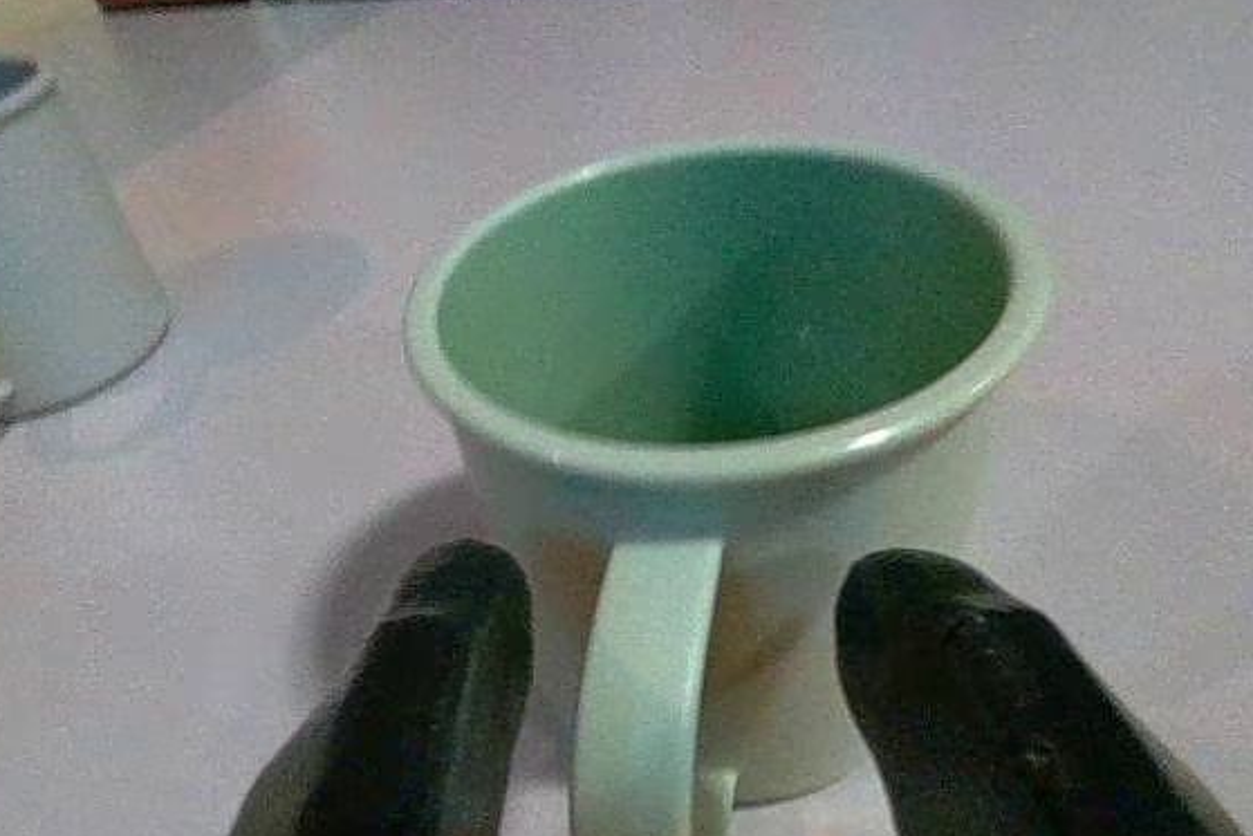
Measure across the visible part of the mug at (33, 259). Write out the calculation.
Actual size ≈ 9.5 cm
Endpoints: (33, 63), (33, 413)
Size in pixels = 413 - 63 = 350 px
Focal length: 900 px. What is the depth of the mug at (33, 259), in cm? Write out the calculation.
Distance from the camera = focal length × actual size / size in pixels = 900 × 9.5 / 350 = 24.4 cm
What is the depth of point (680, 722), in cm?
8.9
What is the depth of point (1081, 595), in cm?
16.7
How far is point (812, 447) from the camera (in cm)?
9.7
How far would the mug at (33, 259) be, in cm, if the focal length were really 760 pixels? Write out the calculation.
Distance from the camera = focal length × actual size / size in pixels = 760 × 9.5 / 350 = 20.6 cm
